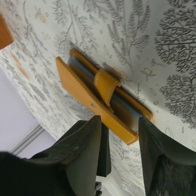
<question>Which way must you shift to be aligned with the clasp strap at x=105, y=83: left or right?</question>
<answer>Left</answer>
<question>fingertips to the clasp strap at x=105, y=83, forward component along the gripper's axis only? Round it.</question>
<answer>3 centimeters</answer>
